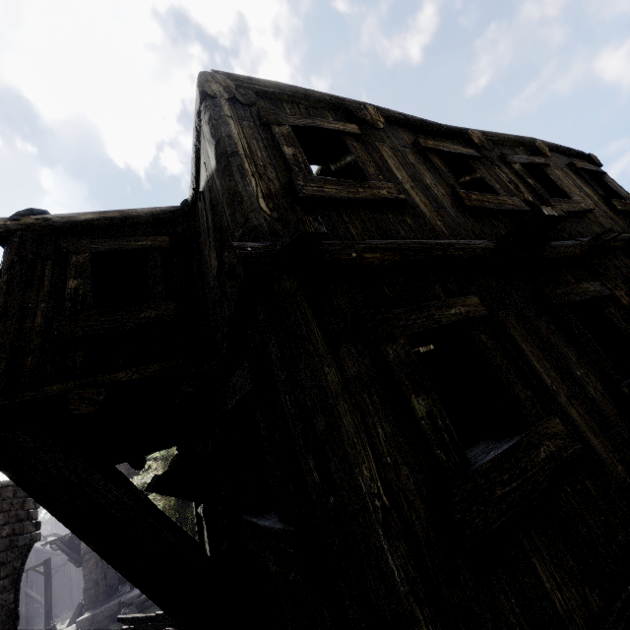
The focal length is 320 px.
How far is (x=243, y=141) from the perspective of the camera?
304cm

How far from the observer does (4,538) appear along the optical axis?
36.9 feet

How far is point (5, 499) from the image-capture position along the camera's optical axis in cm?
1173

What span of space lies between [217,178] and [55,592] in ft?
177

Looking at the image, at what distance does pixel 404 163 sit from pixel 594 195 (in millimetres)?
4792

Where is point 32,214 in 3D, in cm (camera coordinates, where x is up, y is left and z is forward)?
(145, 406, 453)

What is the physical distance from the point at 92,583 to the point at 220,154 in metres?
30.6

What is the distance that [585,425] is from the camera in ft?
8.42

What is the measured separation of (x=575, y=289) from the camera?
360 cm

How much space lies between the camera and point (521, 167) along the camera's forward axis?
18.1 ft

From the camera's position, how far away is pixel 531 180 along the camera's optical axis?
5.33 metres

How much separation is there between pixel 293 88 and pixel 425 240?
2.71 meters

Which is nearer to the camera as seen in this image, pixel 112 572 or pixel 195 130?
pixel 195 130

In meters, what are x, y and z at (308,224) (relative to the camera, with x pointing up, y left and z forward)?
(0.59, 0.04, 2.06)

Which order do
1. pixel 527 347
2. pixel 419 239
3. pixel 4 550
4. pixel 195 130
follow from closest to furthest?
pixel 527 347
pixel 419 239
pixel 195 130
pixel 4 550

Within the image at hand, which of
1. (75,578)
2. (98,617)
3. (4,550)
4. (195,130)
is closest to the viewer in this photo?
(195,130)

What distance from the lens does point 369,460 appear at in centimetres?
171

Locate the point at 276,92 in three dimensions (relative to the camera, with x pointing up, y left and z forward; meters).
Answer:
(2.73, 0.48, 3.85)

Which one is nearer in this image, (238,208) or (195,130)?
(238,208)

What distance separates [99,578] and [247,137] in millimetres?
30550

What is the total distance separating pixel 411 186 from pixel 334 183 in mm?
1276

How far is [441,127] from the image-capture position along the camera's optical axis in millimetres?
5277

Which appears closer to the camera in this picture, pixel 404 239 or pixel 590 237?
pixel 404 239
